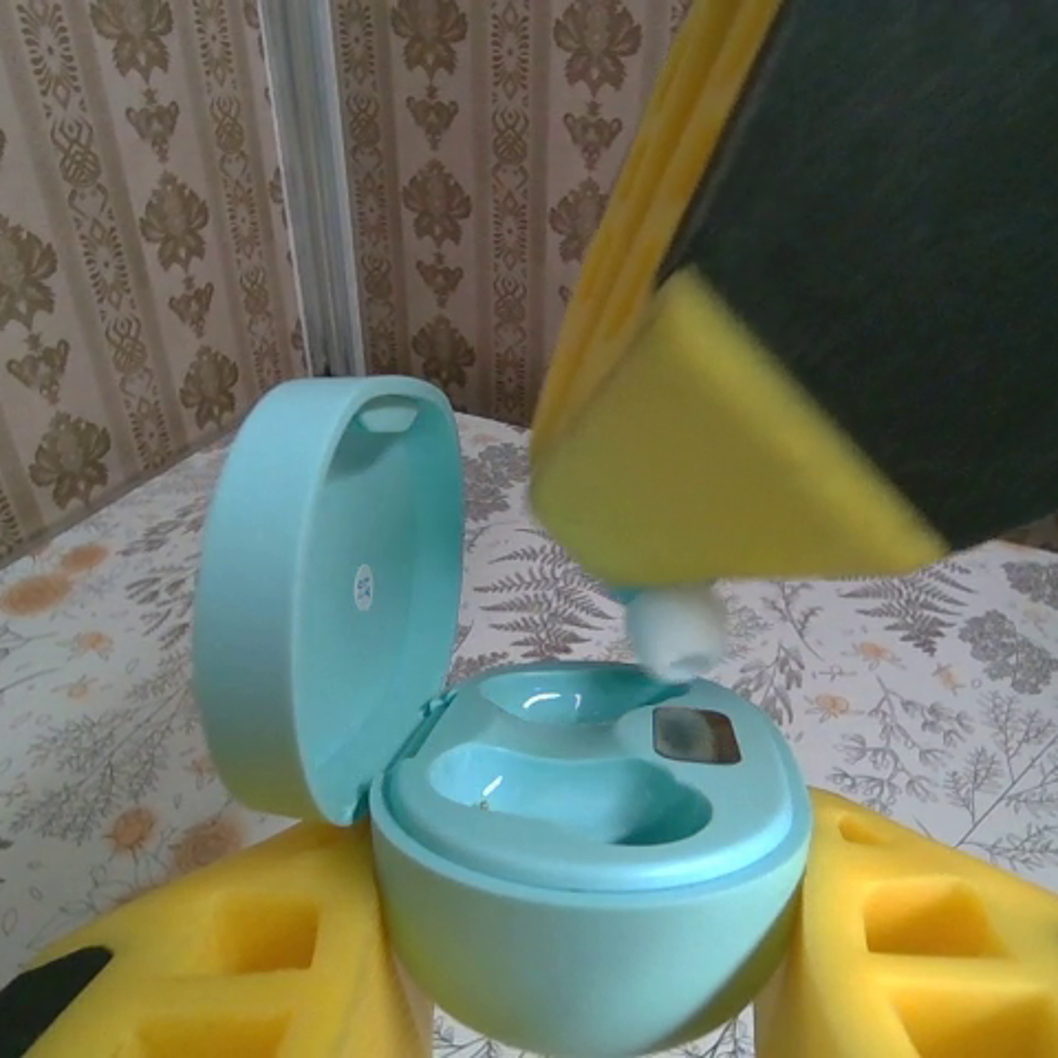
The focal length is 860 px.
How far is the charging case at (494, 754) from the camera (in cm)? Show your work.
Physical size ≈ 5.7 cm
Edges: (219, 481), (746, 1004)
Size in pixels = sqrt((746 - 219)^2 + (1004 - 481)^2) = 742 px
Depth = focal length * physical size / size in pixels = 860 * 5.7 / 742 = 6.6 cm
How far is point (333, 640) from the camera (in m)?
0.085
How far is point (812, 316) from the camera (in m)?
0.059
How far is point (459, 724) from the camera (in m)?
0.088
